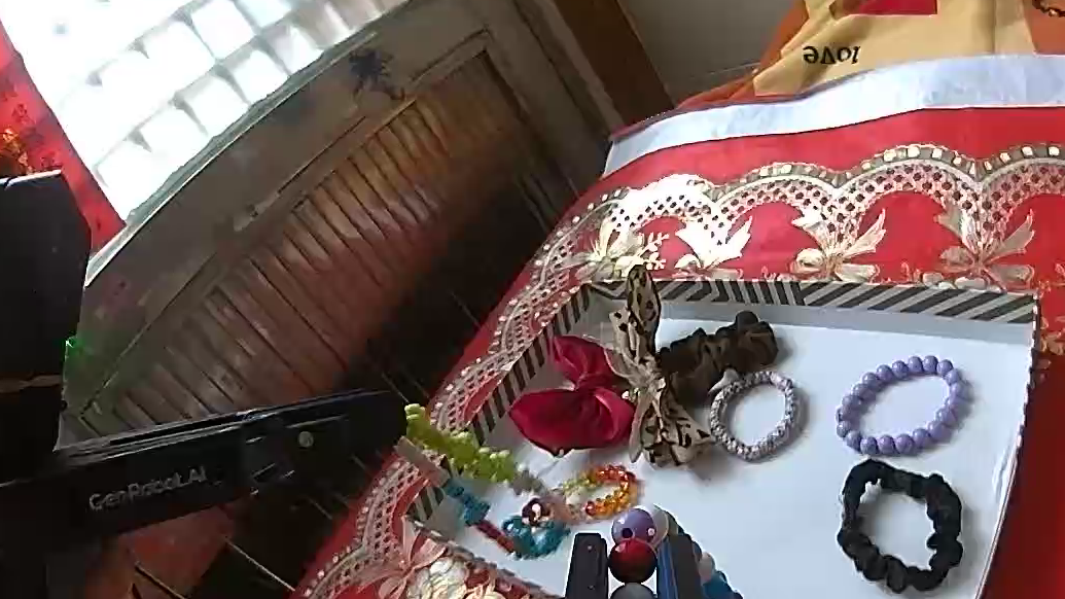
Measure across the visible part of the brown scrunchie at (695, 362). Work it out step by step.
Actual size ≈ 7.3 cm
Edges: (667, 383), (772, 328)
Apparent size = √((772 - 667)² + (383 - 328)²) = 119 px
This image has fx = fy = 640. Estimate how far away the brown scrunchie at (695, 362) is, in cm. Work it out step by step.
Distance = focal length · actual size / apparent size = 640 · 7.3 / 119 = 39.3 cm
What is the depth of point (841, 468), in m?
0.310
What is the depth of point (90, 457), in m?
0.110
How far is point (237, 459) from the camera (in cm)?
14.1
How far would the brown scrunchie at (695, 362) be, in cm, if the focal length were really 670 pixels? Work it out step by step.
Distance = focal length · actual size / apparent size = 670 · 7.3 / 119 = 41.1 cm
